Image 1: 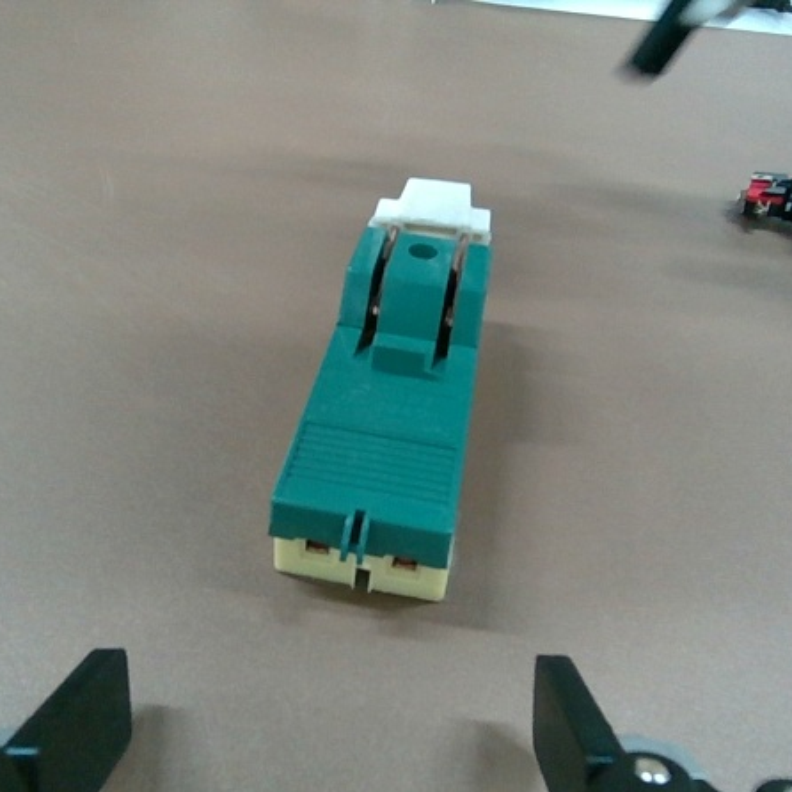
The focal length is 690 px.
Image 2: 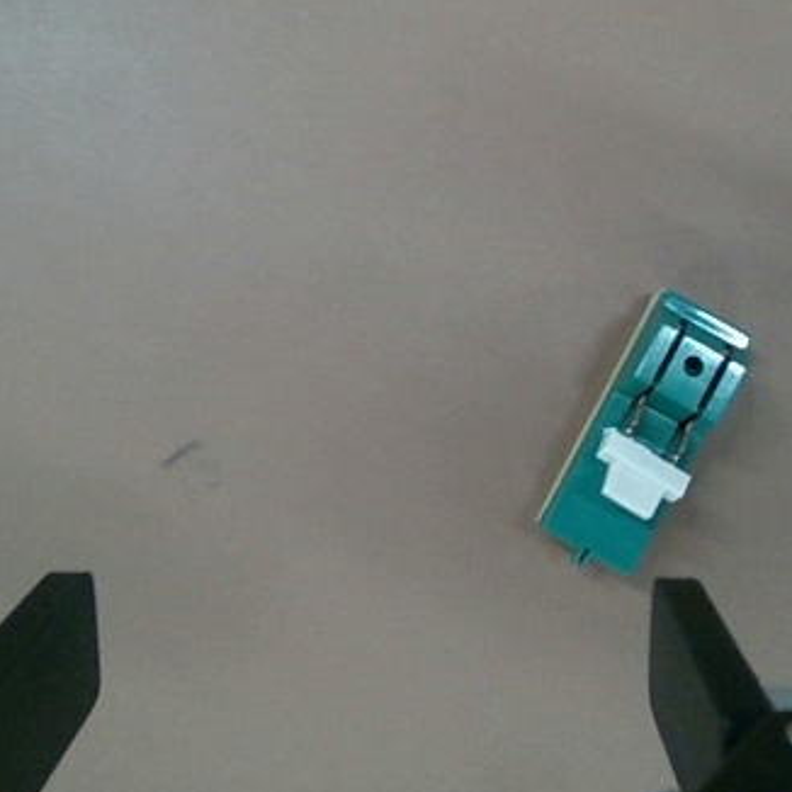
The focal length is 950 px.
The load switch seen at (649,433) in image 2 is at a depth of 16 in.
